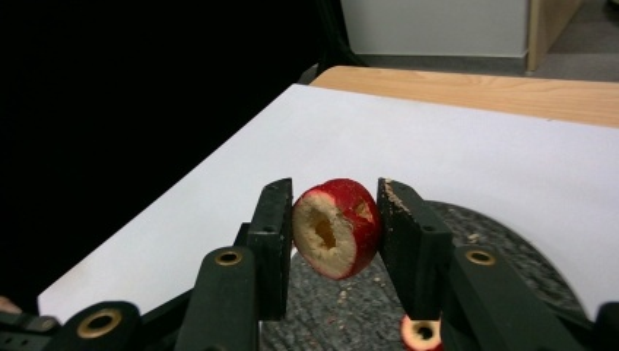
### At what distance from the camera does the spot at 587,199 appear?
23.9 cm

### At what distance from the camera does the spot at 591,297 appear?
19.9 cm

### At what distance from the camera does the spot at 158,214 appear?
45.3 cm

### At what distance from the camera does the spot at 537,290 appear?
19.4 cm

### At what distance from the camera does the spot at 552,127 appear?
29.4 cm

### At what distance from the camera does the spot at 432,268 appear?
7.3 cm

